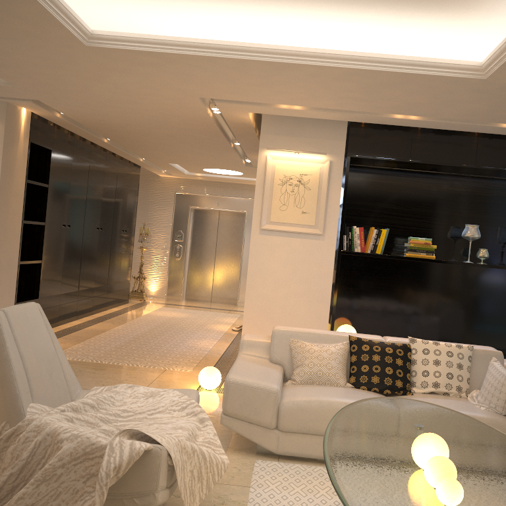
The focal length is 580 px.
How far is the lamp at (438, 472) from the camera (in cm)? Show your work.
Opposite edges: (424, 477), (454, 465)
Physical size ≈ 11.7 cm
Size in pixels = √((454 - 424)² + (477 - 465)²) = 32 px
Depth = focal length · physical size / size in pixels = 580 · 11.7 / 32 = 212.1 cm
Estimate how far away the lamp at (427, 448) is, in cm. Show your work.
Opposite edges: (411, 455), (445, 441)
Physical size ≈ 14.4 cm
Size in pixels = √((445 - 411)² + (455 - 441)²) = 37 px
Depth = focal length · physical size / size in pixels = 580 · 14.4 / 37 = 225.7 cm
